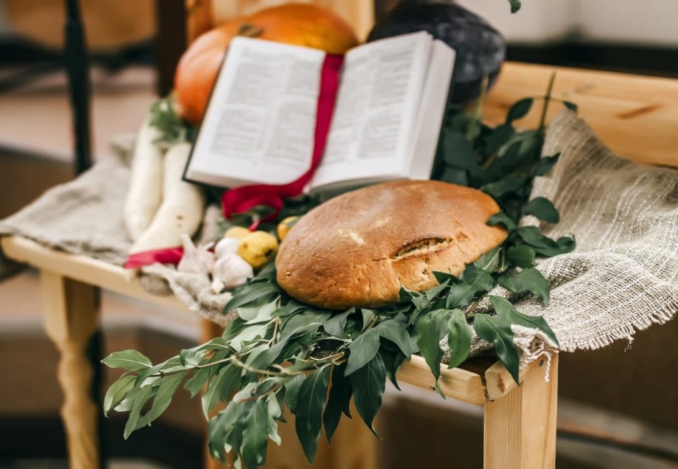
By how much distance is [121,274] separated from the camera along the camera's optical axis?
86 centimetres

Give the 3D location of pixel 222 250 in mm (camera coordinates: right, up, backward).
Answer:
(-118, -17, -791)

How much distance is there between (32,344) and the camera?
5.88ft

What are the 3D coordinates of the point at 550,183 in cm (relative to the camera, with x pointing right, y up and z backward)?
(21, 5, -77)

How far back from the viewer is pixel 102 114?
2.21 meters

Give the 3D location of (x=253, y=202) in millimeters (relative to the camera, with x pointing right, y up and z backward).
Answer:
(-95, 36, -858)

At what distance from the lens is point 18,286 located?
77.8 inches

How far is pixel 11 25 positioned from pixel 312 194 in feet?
5.14

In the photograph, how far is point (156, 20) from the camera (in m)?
1.58

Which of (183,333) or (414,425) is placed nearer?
(414,425)

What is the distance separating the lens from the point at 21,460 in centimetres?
167

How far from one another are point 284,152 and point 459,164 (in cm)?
20

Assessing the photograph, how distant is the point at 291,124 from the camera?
897 mm

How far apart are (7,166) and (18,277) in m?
0.32

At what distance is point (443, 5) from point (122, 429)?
1191 mm

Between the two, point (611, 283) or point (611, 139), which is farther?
point (611, 139)

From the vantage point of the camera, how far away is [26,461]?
167cm

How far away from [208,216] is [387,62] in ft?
0.88

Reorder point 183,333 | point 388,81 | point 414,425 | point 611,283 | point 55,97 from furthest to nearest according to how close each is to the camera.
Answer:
1. point 55,97
2. point 183,333
3. point 414,425
4. point 388,81
5. point 611,283

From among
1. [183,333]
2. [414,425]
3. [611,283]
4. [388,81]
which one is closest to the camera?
[611,283]

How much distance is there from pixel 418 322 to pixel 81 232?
0.53 metres

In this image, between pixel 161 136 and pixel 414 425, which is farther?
pixel 414 425

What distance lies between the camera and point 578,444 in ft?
3.83
